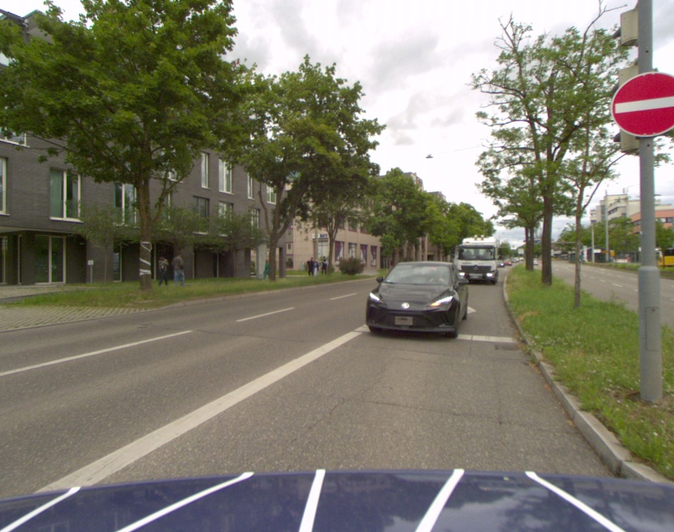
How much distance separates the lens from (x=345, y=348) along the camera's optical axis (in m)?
8.05

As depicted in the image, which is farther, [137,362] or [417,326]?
[417,326]

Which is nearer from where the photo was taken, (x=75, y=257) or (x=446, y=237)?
(x=75, y=257)

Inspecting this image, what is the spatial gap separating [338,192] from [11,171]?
15.7 meters

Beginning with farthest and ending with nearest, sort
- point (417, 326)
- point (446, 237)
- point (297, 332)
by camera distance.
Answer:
point (446, 237), point (297, 332), point (417, 326)

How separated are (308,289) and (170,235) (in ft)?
31.1

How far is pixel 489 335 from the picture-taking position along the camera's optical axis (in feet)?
31.5

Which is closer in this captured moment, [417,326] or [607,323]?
[417,326]

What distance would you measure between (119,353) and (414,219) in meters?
40.8

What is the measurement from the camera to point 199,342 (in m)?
7.92

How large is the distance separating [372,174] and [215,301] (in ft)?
41.9

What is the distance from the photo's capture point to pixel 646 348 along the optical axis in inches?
276

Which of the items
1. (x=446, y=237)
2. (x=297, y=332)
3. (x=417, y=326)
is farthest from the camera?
(x=446, y=237)

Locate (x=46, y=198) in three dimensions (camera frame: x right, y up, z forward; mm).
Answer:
(-14702, 3420, 20078)

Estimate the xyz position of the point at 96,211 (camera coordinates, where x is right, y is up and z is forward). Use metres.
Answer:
(-11.61, 2.63, 19.23)

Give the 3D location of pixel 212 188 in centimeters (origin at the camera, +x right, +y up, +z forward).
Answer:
(-945, 584, 3053)

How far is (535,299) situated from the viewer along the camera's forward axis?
15.4 m

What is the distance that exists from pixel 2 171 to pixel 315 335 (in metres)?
19.1

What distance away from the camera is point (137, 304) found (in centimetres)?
1252

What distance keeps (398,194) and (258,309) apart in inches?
1415

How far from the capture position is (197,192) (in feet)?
95.7

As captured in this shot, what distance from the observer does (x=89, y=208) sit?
2205 cm

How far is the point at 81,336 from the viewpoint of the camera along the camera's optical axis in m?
8.38
